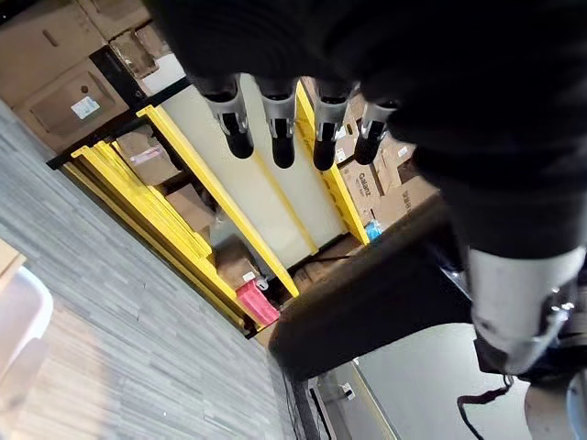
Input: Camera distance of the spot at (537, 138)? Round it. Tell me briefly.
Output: Maybe 0.08 m.
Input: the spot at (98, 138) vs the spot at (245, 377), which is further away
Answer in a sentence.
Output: The spot at (245, 377) sits farther back.
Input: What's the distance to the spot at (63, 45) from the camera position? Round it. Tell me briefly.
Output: Estimated at 1.19 m.
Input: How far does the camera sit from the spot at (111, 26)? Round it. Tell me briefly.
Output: 1.23 m from the camera.
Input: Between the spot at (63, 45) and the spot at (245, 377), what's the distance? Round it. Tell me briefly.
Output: Around 1.92 m.
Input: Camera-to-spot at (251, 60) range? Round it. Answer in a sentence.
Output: The depth is 0.10 m.
